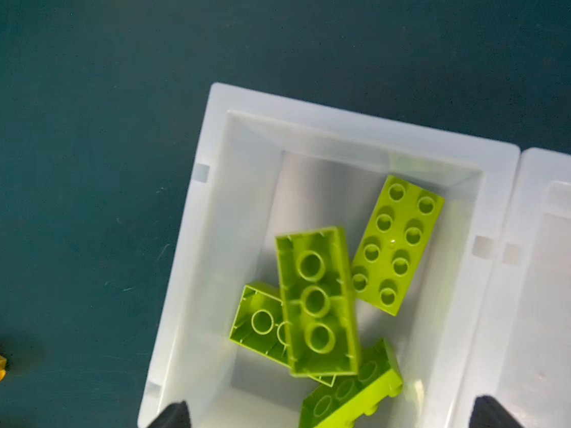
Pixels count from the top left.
Query: Image question: is the green brick at (x=397, y=234) up or down from the green lego at (x=333, y=407)?
Result: Up
Query: Moving right, would the gripper be retreating from the green lego at (x=333, y=407)? (Y/N)
Result: N
Query: Would a leftward move of the gripper carry it away from the green brick at (x=397, y=234)? (Y/N)
Result: Y
